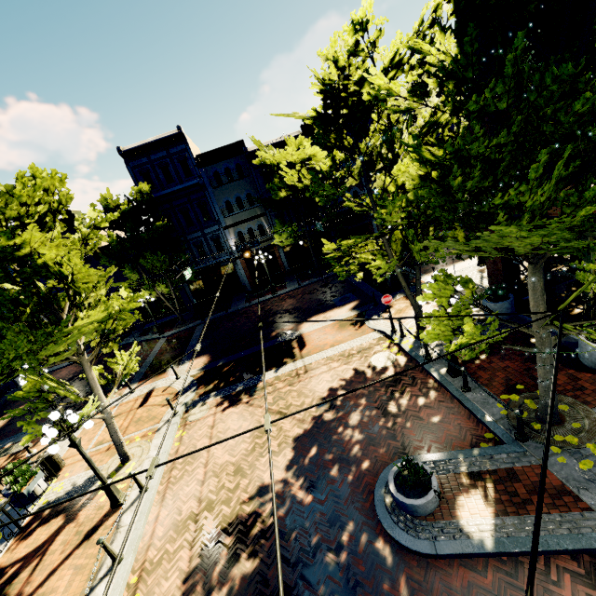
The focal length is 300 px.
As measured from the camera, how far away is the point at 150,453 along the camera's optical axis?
11.2 metres

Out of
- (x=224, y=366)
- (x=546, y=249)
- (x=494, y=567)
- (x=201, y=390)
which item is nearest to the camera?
(x=546, y=249)

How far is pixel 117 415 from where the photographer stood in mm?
14586

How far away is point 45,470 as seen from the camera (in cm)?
1132

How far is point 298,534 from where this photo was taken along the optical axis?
7.02 metres

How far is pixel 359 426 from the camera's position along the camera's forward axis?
933 centimetres

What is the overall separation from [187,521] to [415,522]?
6.04 meters

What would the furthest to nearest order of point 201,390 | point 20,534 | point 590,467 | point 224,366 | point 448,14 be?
point 224,366, point 201,390, point 20,534, point 448,14, point 590,467

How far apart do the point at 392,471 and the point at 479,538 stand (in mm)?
1859

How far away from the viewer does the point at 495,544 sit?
18.3 feet

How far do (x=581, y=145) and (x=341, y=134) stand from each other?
24.5ft

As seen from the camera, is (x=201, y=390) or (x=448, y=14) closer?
(x=448, y=14)

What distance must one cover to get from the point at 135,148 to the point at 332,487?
87.8ft

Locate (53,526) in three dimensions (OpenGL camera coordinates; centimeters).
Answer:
(-777, -727, -948)

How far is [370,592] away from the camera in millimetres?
5645

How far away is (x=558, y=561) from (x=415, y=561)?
240cm

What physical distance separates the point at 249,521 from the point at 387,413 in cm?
494

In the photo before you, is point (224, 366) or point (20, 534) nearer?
point (20, 534)

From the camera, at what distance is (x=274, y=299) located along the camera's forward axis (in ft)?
78.1

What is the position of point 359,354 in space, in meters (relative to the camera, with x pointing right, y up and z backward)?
(2.69, -2.45, -12.96)

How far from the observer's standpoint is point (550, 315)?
11.0 ft

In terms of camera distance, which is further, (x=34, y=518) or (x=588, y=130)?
(x=34, y=518)

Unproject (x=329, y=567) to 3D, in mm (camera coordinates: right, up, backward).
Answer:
(651, -5626, -6219)
